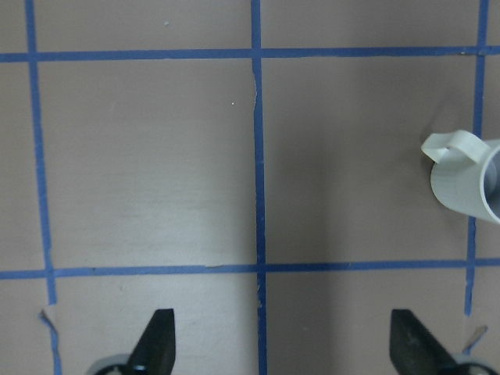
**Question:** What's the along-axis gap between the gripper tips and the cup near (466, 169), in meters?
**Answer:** 0.182

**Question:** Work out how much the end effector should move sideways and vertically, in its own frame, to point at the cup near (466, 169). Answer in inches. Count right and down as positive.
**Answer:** +7.2, -2.2

